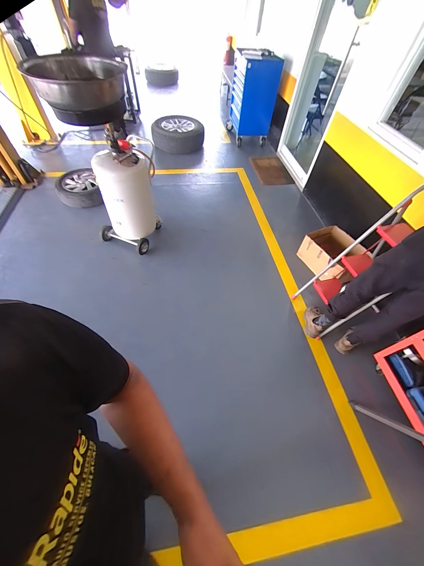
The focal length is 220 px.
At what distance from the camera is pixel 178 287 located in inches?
81.18

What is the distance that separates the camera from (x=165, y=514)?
1.12m

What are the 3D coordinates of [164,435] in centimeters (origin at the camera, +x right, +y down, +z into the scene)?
(-7.5, 24.1, 35.4)

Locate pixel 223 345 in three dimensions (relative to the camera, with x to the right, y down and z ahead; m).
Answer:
(0.111, 0.578, 2.085)

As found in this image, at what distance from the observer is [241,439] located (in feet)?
5.28

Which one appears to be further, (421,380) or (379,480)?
(421,380)

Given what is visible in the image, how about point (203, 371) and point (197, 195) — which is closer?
point (203, 371)

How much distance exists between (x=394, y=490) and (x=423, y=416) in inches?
18.78

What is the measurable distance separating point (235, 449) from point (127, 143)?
232.6 centimetres

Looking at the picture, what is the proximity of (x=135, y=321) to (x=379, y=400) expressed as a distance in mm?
1915

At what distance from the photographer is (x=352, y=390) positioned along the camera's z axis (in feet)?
5.26

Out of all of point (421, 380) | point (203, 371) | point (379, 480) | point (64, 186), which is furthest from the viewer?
point (64, 186)

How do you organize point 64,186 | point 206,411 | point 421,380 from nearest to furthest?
point 421,380 < point 206,411 < point 64,186

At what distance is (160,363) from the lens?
194.9cm

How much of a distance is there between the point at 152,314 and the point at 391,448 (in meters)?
1.94

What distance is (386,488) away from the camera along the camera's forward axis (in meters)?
1.19

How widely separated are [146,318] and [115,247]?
2.375 ft

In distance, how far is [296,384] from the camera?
1.71 metres

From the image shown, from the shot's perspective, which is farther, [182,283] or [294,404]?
[182,283]

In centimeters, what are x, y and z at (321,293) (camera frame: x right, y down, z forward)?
(84.2, 8.1, 172.4)

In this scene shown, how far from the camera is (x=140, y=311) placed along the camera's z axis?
201.4 centimetres

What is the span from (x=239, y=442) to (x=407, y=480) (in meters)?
0.97

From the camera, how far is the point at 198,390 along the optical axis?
75.04 inches
